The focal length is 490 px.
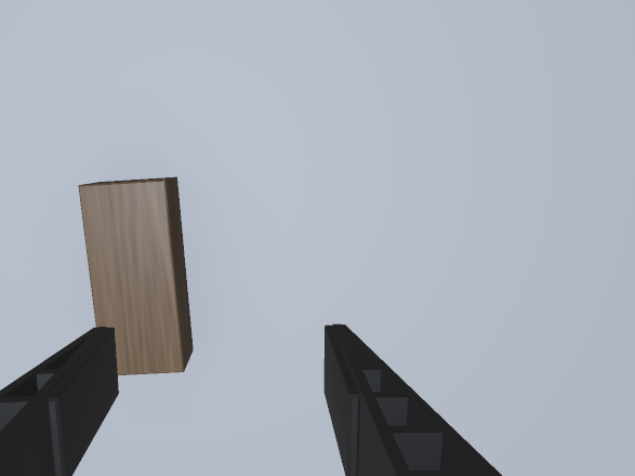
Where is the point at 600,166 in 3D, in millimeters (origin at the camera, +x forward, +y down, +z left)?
(205, -28, -110)

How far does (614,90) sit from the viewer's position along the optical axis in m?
0.200

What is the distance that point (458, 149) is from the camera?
19.9cm

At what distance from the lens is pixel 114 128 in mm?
185

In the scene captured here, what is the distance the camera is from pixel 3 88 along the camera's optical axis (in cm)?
17.9

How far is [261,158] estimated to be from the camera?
192mm

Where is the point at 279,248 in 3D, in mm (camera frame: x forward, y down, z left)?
(199, 4, 16)

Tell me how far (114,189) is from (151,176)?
0.024 m

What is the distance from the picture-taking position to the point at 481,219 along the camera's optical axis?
0.204 m

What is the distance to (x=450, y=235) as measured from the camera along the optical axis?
0.204m

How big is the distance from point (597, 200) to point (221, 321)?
0.521 feet

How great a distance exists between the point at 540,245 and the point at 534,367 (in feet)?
0.172

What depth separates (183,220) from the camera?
0.194 m

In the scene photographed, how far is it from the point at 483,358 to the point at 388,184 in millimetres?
84

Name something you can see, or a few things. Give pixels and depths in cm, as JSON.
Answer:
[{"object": "block", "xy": [139, 272], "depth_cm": 17.3}]
